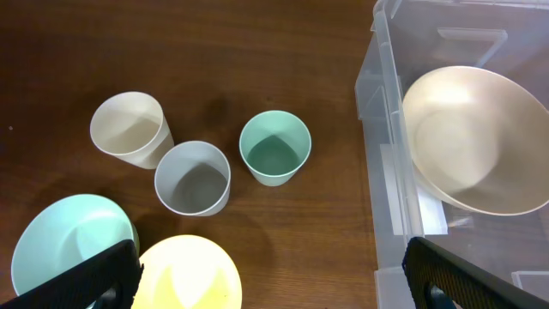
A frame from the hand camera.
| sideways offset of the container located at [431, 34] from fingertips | 0.201 meters right |
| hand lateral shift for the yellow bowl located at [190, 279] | 0.099 meters left |
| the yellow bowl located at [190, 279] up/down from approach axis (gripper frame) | 0.200 meters down |
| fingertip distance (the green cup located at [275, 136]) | 0.274 meters |
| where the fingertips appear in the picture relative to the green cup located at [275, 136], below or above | below |
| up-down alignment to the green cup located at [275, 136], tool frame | 0.066 meters down |
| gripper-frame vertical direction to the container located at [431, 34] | up |
